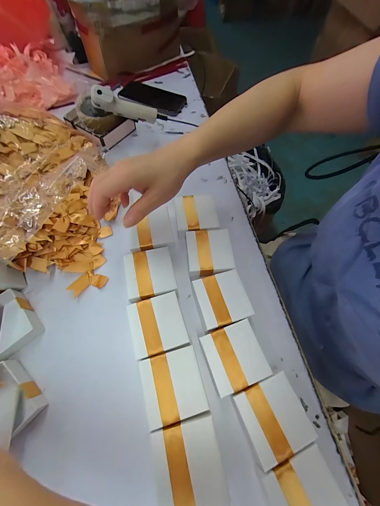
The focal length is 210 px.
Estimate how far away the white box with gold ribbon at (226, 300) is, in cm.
29.8
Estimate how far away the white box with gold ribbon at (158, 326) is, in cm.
28.0
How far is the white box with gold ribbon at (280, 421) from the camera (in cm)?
24.2
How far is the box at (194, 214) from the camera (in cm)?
35.9
